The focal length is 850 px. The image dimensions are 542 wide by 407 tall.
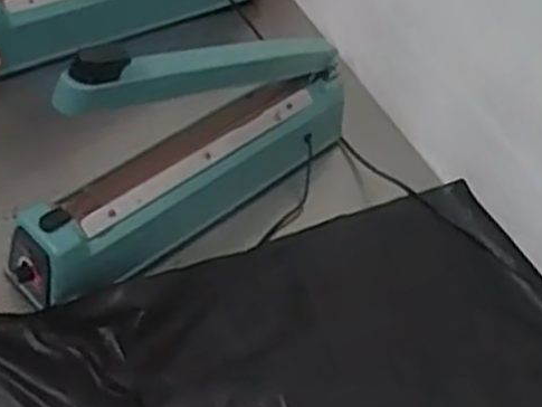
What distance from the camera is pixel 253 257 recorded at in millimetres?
835

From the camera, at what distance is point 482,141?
0.915 metres

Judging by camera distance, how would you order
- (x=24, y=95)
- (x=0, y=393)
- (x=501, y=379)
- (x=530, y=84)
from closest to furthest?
(x=0, y=393) → (x=501, y=379) → (x=530, y=84) → (x=24, y=95)

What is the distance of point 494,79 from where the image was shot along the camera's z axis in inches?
35.23

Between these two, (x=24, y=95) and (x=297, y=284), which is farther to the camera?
(x=24, y=95)

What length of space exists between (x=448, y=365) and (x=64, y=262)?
1.139 feet

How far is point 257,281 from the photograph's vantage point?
32.07 inches

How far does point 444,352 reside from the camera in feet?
2.575

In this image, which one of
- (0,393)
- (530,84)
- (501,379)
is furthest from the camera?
(530,84)

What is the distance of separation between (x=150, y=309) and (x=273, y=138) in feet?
0.783

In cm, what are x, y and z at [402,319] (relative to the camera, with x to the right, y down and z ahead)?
(12.0, 10.6, 80.9)

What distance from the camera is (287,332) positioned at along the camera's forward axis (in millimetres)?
783

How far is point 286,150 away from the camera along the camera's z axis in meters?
0.899

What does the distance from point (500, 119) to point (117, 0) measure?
457mm

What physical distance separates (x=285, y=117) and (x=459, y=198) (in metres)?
0.213

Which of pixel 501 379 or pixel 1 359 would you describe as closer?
pixel 1 359

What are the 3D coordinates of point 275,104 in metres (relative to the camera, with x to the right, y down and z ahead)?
(0.004, -0.101, 0.867)

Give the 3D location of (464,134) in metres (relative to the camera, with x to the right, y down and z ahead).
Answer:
(0.204, -0.074, 0.930)

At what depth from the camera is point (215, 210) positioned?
84.1 cm

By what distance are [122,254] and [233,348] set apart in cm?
12.8

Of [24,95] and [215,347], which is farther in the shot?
[24,95]

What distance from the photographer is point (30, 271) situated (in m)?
0.716

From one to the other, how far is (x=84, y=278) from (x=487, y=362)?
36.1cm
